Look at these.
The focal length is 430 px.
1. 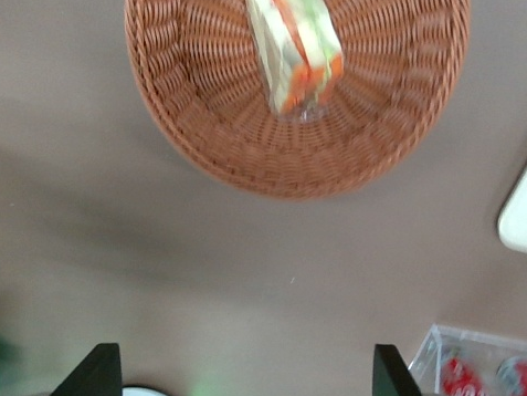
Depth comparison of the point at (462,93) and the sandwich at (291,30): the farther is the point at (462,93).
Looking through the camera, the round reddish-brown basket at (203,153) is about 424 millimeters away.
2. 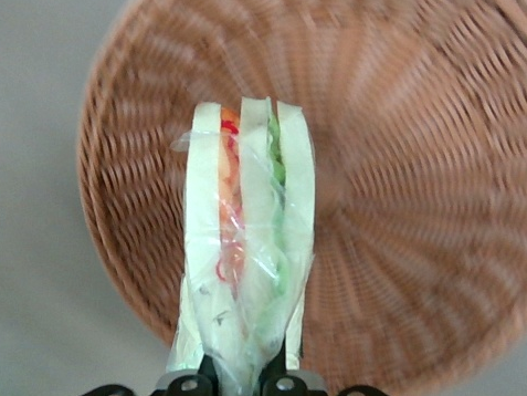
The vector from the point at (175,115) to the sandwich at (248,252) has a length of 183 millimeters.
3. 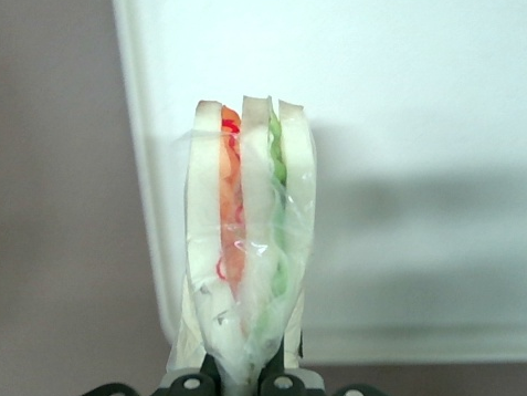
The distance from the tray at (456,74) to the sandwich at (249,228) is 173 millimeters.
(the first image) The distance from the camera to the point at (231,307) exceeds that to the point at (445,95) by 188 millimeters.
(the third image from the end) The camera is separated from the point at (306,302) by 561 millimeters.
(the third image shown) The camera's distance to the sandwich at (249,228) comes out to 127 millimeters.
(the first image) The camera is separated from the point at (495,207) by 487 millimeters.
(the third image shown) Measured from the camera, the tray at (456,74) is 235 millimeters away.
